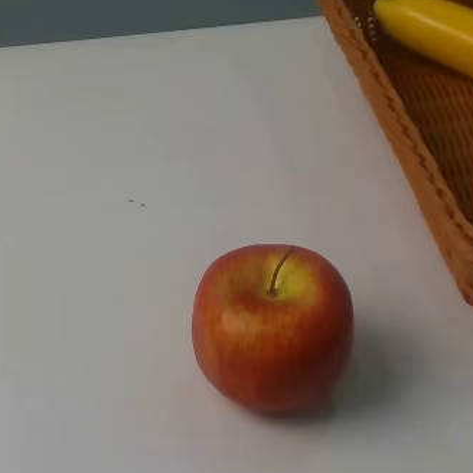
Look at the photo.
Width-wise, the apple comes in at 2.9 in.
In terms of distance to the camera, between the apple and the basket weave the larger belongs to the basket weave.
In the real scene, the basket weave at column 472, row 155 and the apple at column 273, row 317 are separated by 9.0 in, point to point.
